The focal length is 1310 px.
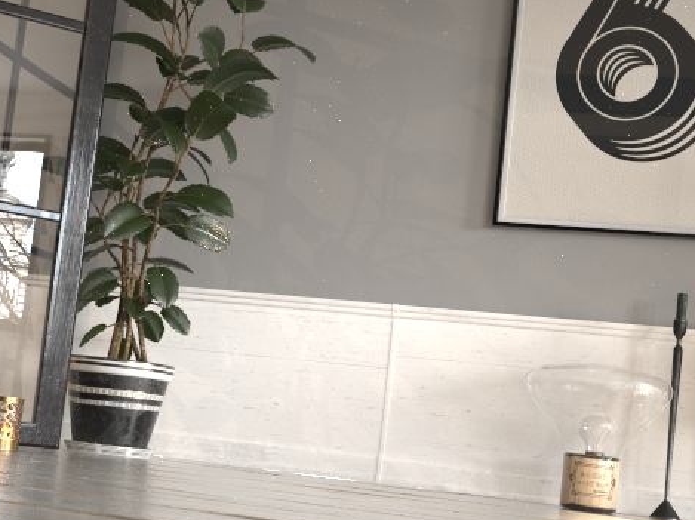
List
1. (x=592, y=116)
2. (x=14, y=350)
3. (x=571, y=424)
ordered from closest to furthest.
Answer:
(x=14, y=350) → (x=571, y=424) → (x=592, y=116)

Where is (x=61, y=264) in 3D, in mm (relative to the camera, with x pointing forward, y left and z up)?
(3644, 805, -12)

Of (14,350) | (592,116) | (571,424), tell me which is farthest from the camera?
(592,116)

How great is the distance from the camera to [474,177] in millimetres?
4463

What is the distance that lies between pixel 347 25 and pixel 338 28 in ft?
0.11

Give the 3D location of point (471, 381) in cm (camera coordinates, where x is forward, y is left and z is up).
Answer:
(436, -41, -40)

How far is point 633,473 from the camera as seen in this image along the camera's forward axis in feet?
13.8

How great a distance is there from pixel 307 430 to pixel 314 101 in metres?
1.15

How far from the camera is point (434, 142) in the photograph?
451cm

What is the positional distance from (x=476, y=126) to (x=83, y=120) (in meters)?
1.42

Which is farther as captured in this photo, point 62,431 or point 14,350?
point 62,431

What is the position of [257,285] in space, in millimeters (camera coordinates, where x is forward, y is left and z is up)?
(4562, 316, -88)

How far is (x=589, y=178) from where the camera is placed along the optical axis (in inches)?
172

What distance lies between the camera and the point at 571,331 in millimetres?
4305

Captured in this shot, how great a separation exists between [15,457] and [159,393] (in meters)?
1.03

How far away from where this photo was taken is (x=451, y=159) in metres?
4.49

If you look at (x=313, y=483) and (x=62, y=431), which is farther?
(x=62, y=431)

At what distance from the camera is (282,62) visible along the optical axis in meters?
4.67

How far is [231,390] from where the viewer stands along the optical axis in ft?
14.8

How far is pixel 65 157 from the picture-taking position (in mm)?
3682

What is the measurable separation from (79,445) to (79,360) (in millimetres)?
260

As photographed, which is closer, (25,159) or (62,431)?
(25,159)

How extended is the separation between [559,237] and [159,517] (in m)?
2.87
